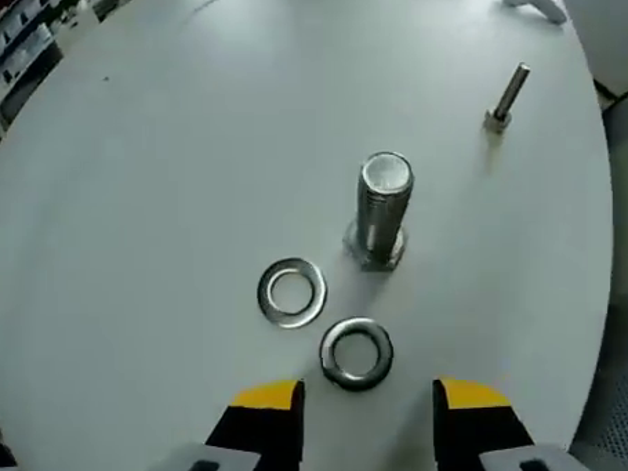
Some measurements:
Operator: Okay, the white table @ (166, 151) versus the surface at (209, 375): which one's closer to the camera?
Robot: the surface at (209, 375)
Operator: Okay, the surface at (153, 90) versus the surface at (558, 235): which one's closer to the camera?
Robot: the surface at (558, 235)
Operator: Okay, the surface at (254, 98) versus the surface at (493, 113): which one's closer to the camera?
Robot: the surface at (493, 113)
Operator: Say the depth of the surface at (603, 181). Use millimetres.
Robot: approx. 151 mm
